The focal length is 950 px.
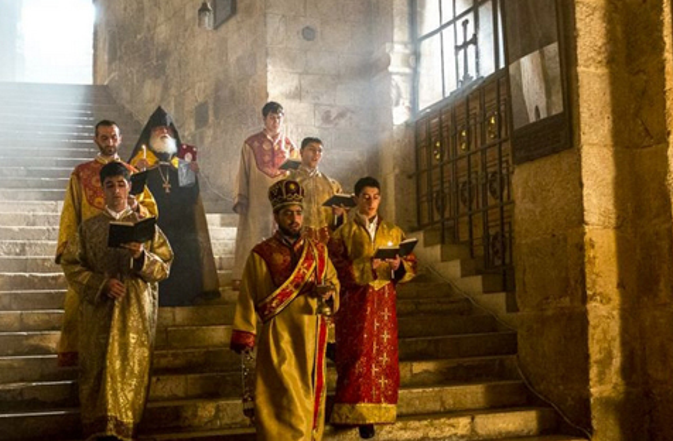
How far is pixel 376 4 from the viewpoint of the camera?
10872mm

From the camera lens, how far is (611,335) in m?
6.38

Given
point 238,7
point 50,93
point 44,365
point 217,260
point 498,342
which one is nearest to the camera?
point 44,365

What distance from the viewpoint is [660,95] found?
6.25 meters

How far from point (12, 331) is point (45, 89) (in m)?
10.0

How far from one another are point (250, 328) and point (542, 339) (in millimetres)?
2453

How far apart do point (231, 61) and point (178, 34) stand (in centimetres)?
214

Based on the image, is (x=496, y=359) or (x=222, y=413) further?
(x=496, y=359)

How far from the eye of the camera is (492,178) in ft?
28.6

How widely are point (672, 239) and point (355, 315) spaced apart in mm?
2095

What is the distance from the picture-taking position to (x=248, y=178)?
839cm

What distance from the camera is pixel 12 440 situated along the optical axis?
563 centimetres

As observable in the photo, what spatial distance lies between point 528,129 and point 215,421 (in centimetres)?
304

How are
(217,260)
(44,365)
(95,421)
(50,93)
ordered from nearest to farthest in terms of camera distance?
1. (95,421)
2. (44,365)
3. (217,260)
4. (50,93)

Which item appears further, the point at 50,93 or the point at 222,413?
the point at 50,93

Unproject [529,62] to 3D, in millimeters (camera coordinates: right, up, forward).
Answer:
(1386, 1132, 6859)

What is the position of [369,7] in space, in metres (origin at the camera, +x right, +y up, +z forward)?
(0.38, 2.45, 10.96)

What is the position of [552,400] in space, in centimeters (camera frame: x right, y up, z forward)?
(152, -127, 670)

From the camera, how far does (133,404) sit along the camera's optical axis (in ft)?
17.7

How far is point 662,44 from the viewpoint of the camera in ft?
20.4

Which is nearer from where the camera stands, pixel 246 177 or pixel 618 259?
pixel 618 259

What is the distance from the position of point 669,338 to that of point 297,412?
8.32ft

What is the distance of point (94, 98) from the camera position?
1638 cm
